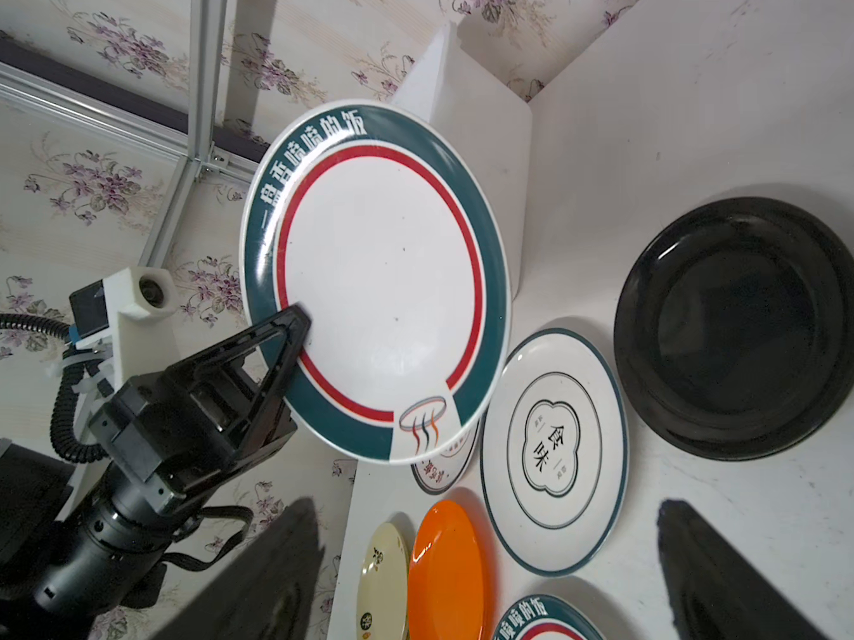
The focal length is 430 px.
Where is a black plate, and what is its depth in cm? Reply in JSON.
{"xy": [744, 308], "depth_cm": 26.0}
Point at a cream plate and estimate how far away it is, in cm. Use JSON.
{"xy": [554, 446], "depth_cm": 36.1}
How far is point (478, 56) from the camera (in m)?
0.572
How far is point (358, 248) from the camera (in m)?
0.235
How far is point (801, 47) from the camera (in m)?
0.279
